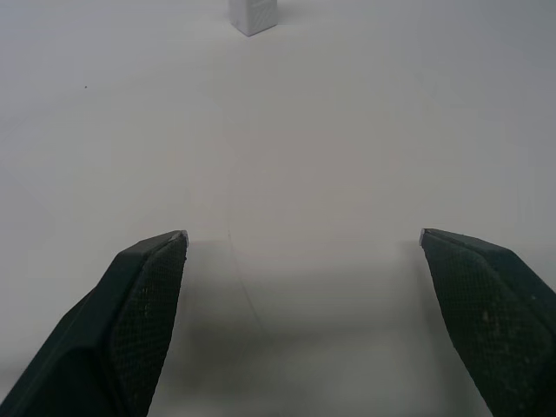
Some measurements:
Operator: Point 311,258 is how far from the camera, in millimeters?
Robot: 115 mm.
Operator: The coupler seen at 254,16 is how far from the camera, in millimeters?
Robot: 185 mm.
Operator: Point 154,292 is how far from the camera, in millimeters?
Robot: 75 mm.
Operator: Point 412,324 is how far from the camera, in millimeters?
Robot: 100 mm.
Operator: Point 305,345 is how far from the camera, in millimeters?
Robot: 99 mm.
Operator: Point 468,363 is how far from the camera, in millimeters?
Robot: 76 mm.
